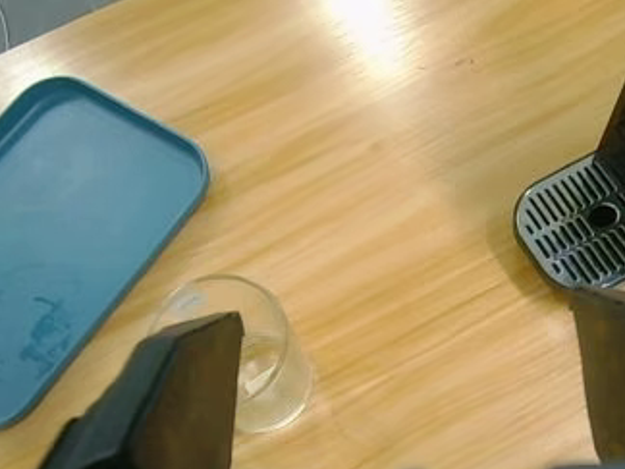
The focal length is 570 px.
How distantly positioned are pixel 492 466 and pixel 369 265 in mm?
153

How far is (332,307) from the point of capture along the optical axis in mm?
375

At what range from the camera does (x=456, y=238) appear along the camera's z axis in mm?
382

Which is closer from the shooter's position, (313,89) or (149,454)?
(149,454)

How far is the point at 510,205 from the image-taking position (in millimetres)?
386

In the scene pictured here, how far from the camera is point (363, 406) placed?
33.9 cm

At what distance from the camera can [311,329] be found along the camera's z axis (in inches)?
14.59

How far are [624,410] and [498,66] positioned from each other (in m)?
0.40

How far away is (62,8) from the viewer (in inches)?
71.07

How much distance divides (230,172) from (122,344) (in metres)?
0.14

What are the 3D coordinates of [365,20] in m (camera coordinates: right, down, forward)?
(0.044, -0.162, 0.486)

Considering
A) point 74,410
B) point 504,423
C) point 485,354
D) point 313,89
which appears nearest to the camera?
point 504,423

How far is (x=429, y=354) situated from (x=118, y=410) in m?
0.28

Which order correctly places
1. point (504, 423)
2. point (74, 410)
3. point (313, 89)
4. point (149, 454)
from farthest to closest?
point (313, 89) → point (74, 410) → point (504, 423) → point (149, 454)

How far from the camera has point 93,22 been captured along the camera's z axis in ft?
1.75

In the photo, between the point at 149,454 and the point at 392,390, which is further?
the point at 392,390

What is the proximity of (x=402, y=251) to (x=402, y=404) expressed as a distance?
10.4cm

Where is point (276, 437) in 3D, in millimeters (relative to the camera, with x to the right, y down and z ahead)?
(-23, 122, 340)

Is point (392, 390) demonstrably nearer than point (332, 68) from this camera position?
Yes

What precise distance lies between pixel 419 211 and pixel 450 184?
30 millimetres

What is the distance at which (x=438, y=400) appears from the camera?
33.1 cm

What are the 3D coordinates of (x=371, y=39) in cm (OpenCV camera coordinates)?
(4.7, -14.6, 47.6)

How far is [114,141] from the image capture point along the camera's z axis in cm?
47.0
